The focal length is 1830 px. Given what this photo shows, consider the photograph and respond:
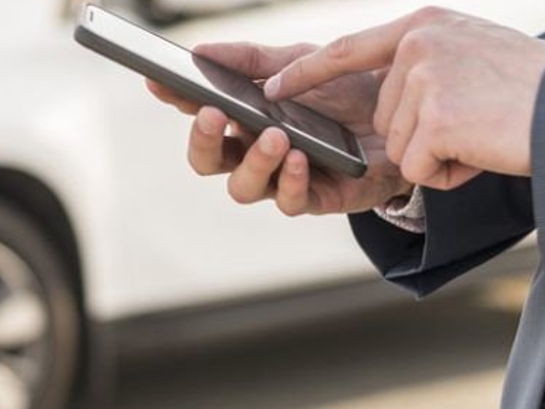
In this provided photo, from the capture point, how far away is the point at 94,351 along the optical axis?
4266 mm

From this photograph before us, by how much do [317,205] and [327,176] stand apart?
3 cm

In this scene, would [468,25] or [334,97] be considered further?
[334,97]

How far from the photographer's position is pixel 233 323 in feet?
14.5

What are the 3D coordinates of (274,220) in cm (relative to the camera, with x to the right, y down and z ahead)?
(0, 4, 447)

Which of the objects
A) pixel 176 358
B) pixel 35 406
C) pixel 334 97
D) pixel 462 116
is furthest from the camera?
pixel 176 358

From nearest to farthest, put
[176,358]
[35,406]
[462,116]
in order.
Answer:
1. [462,116]
2. [35,406]
3. [176,358]

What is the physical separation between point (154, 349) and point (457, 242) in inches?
107

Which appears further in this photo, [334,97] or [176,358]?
[176,358]

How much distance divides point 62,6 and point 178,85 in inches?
105

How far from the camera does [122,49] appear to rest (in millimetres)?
1603

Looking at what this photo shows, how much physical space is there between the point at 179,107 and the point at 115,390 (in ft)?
11.0

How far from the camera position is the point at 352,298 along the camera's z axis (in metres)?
4.63

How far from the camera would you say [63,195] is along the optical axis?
13.6 feet

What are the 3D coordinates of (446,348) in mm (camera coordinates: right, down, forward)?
(496, 411, 5378)

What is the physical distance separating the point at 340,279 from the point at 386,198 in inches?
115

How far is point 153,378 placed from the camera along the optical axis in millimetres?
5051

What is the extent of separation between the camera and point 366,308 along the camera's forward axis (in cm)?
467

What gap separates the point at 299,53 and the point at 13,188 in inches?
98.7

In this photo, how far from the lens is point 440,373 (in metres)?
5.15

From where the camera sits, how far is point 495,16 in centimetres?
471

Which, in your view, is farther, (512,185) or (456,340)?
(456,340)

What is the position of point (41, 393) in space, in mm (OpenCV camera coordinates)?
(-528, 433, 4201)
